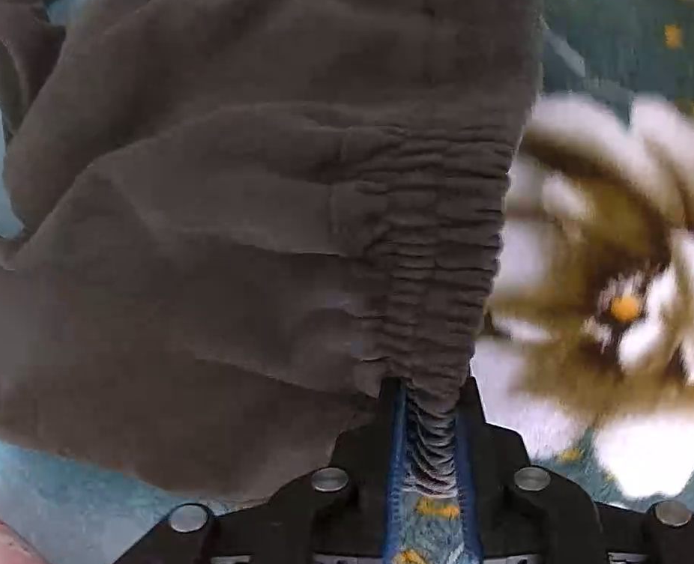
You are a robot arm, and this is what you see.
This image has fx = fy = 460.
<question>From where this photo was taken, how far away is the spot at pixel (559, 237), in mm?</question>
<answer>153 millimeters</answer>
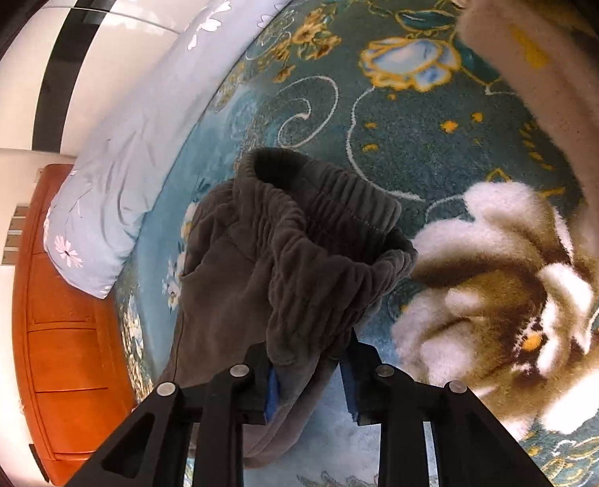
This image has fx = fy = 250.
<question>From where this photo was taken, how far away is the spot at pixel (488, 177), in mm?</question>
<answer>97 millimeters</answer>
